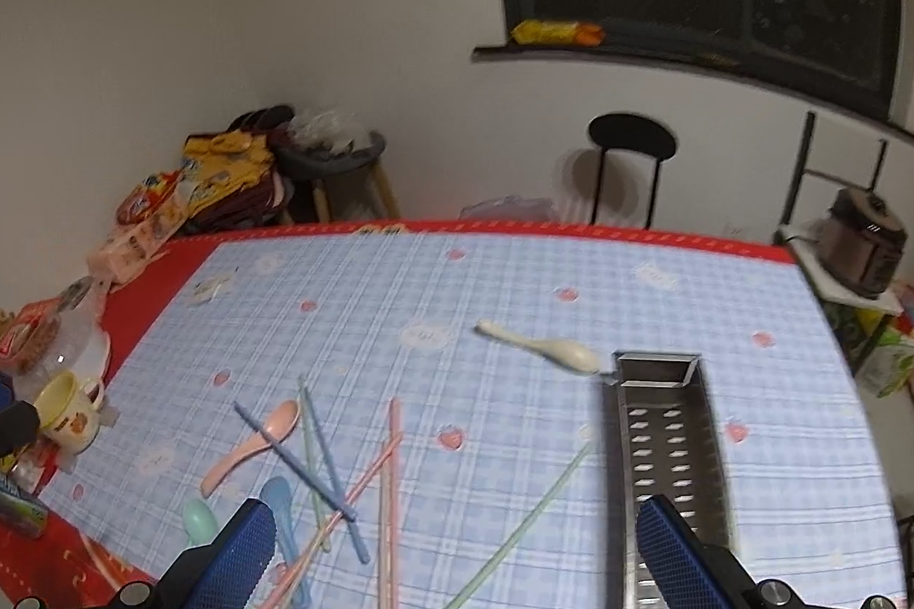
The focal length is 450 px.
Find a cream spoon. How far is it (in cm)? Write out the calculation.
Location: (545, 343)
Endpoints: (484, 320), (600, 367)
Apparent span = √((600 − 484)² + (367 − 320)²) = 125 px
Real span ≈ 14.3 cm
Distance from the camera = focal length × real span ÷ apparent span = 450 × 14.3 ÷ 125 = 51.5 cm
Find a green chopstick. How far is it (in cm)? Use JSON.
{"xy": [510, 540], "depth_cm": 35.5}
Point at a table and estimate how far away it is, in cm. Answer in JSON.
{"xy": [707, 267], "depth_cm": 56.3}
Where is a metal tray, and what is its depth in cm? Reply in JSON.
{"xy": [665, 470], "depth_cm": 37.5}
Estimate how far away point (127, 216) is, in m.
0.768
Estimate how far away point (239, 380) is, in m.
0.525
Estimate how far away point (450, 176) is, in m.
1.362
